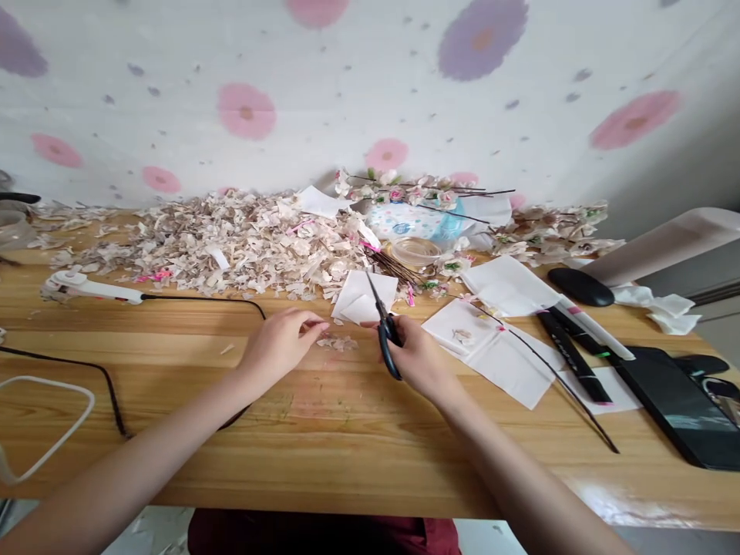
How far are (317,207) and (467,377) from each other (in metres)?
0.396

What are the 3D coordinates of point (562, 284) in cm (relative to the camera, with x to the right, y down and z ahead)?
(31.8, 1.4, 49.9)

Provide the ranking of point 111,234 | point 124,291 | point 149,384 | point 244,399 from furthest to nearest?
point 111,234, point 124,291, point 149,384, point 244,399

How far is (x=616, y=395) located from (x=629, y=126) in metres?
0.533

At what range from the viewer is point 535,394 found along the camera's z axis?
0.355 m

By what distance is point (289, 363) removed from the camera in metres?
0.250

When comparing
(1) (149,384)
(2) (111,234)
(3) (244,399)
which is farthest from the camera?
(2) (111,234)

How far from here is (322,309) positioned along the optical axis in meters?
0.375

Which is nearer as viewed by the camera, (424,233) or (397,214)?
(397,214)

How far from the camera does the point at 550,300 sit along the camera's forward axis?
1.391 ft

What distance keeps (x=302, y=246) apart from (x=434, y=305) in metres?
0.246

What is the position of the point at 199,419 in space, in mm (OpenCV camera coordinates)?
(-157, 174, 200)

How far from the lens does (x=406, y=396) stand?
1.051 ft

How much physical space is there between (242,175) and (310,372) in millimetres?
494

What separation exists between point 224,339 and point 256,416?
129 mm

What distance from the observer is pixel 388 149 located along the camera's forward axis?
1.451 ft

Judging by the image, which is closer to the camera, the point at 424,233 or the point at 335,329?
the point at 335,329

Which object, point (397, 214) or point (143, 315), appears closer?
point (143, 315)

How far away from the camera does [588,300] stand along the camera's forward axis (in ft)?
1.560

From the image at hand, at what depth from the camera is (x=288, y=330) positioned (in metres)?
0.255

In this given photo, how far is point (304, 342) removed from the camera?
10.94 inches

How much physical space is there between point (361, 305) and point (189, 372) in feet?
0.862

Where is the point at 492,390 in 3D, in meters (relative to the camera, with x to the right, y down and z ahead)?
(0.143, 0.184, 0.344)
